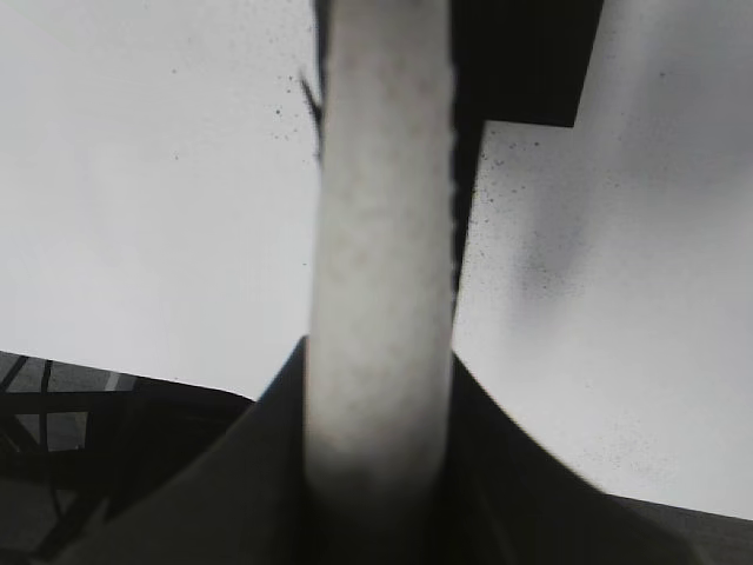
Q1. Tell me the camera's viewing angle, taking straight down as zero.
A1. 40 deg

